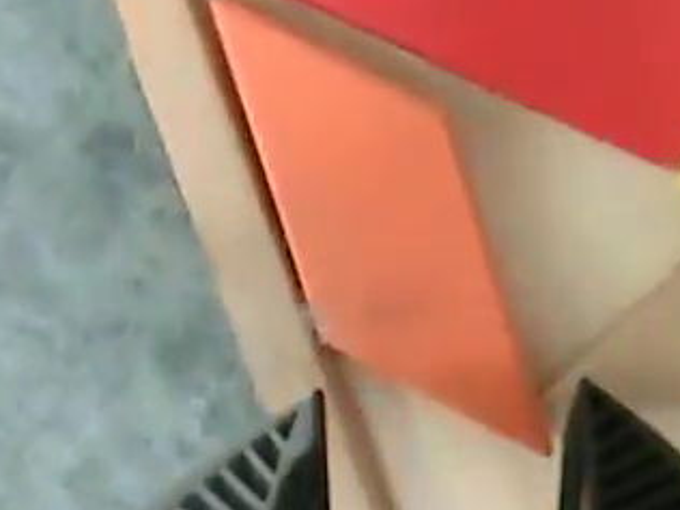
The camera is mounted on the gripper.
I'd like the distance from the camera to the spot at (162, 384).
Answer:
6.0 inches, roughly.
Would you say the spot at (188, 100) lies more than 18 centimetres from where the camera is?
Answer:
Nope
